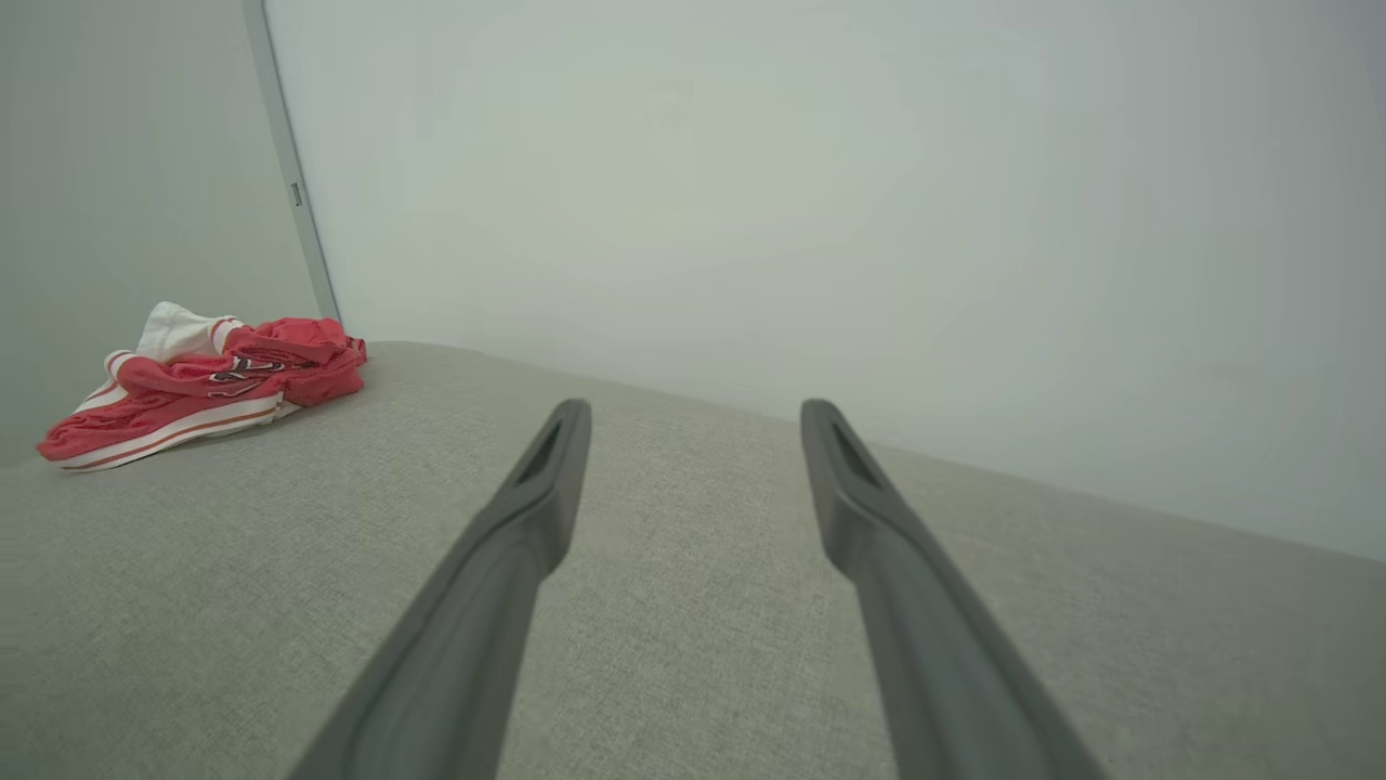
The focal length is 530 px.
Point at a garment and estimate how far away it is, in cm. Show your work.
Location: (206, 385)
Edges: (175, 305), (213, 436)
Span in pixels = sqrt((213 - 175)^2 + (436 - 305)^2) = 136 px
Actual span: about 10.5 cm
Distance = focal length * actual span / span in pixels = 530 * 10.5 / 136 = 40.9 cm
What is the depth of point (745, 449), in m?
0.408
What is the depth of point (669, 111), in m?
0.561
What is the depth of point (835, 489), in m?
0.083
